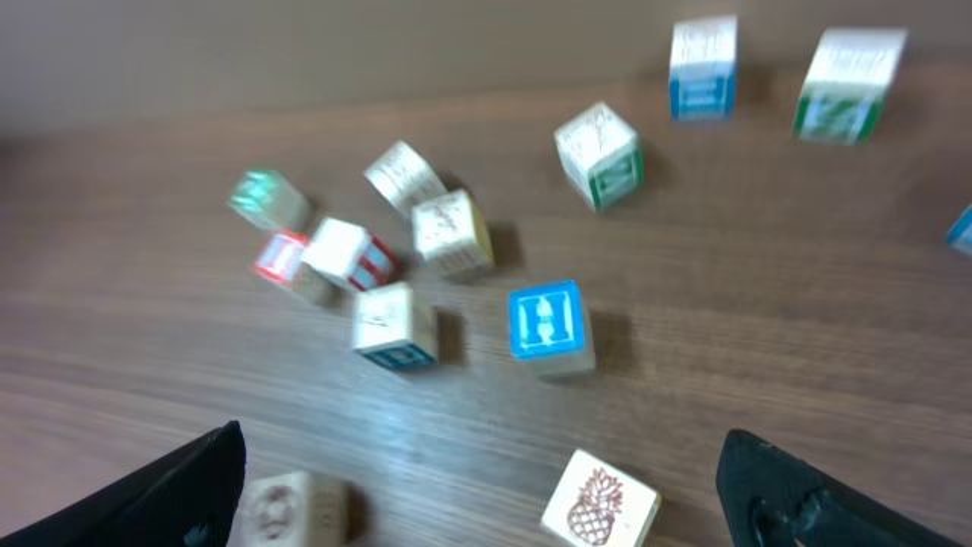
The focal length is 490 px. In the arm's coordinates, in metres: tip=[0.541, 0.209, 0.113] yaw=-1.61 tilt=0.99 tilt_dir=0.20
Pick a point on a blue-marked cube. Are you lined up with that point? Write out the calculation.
Blue-marked cube: pixel (552, 342)
Where the gripper would land if it went straight down: (567, 497)
Offset right in the picture ≈ -0.002 m
Offset up in the picture ≈ 0.058 m
Picture right, in the arm's axes = (cos(yaw), sin(yaw)) = (cos(-1.61), sin(-1.61)) = (-0.039, -0.999)
Picture up, in the arm's axes = (-sin(yaw), cos(yaw)) = (0.999, -0.039)
Move = offset right × picture right + offset up × picture up = -0.002 × (-0.039, -0.999) + 0.058 × (0.999, -0.039) = (0.058, 0.000) m
Goal = tip + move = (0.541, 0.209) + (0.058, 0.000) = (0.599, 0.209) m
Length of the move = √(0.058² + 0.000²) = 0.058 m
Lined up (within 0.02 m)? 0.058 ≥ 0.02, so no
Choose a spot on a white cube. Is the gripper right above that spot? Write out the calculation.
White cube: pixel (403, 177)
Where the gripper would land if it went straight down: (567, 497)
Offset right in the picture ≈ -0.081 m
Offset up in the picture ≈ 0.165 m
Picture right, in the arm's axes = (cos(yaw), sin(yaw)) = (cos(-1.61), sin(-1.61)) = (-0.039, -0.999)
Picture up, in the arm's axes = (-sin(yaw), cos(yaw)) = (0.999, -0.039)
Move = offset right × picture right + offset up × picture up = -0.081 × (-0.039, -0.999) + 0.165 × (0.999, -0.039) = (0.168, 0.074) m
Goal = tip + move = (0.541, 0.209) + (0.168, 0.074) = (0.709, 0.283) m
Length of the move = √(0.168² + 0.074²) = 0.184 m
Lined up (within 0.02 m)? 0.184 ≥ 0.02, so no
